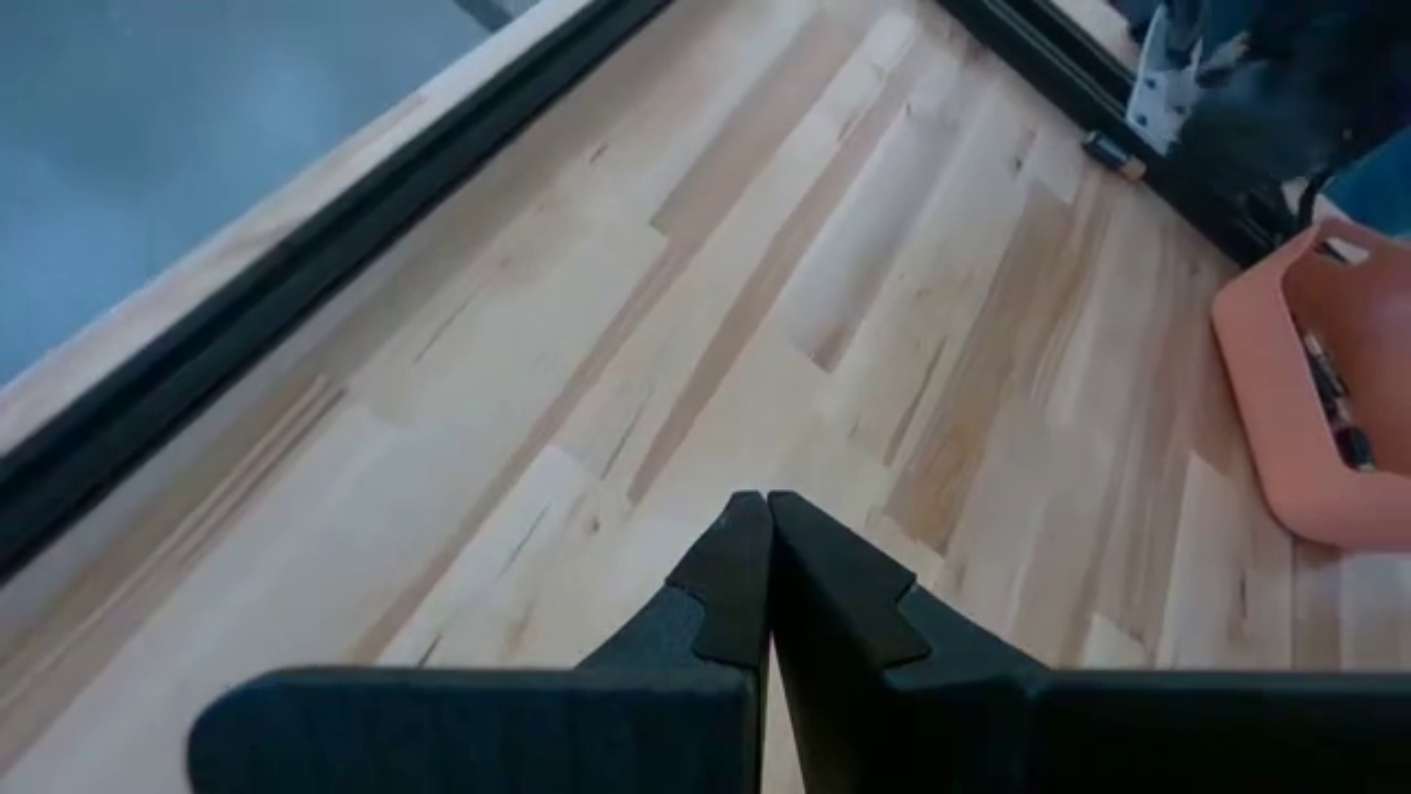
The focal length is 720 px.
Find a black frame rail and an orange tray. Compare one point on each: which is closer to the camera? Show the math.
Black frame rail: pixel (104, 433), depth ≈ 21.0 cm
Orange tray: pixel (1345, 506), depth ≈ 40.6 cm
Compare the depths: 21.0 < 40.6
Answer: black frame rail
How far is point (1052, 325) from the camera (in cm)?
42.8
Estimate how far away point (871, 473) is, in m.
0.335
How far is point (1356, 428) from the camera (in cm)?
48.4
